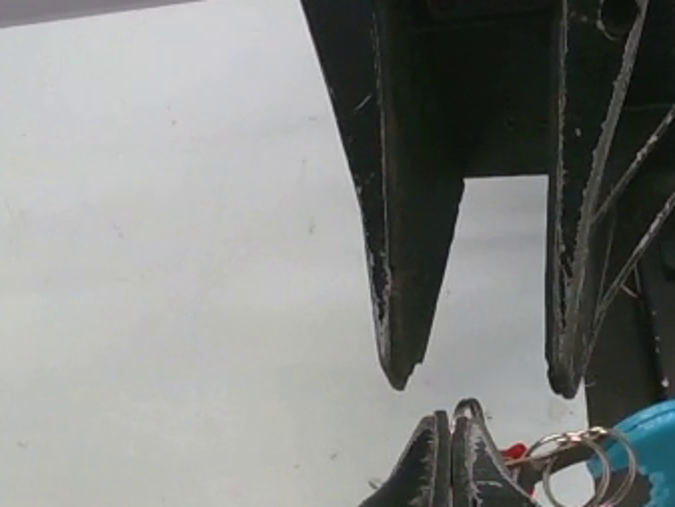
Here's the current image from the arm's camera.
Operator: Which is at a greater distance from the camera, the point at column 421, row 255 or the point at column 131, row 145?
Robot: the point at column 131, row 145
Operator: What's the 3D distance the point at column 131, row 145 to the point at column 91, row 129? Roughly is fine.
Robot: ~5 centimeters
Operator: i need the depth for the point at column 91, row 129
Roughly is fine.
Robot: ~66 centimeters
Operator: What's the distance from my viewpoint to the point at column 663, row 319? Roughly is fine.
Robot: ~41 centimeters
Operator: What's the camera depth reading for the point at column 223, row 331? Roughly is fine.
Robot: ~49 centimeters
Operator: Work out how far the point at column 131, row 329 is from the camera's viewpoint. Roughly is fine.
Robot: ~51 centimeters
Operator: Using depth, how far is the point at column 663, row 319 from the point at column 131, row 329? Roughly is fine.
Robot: ~32 centimeters
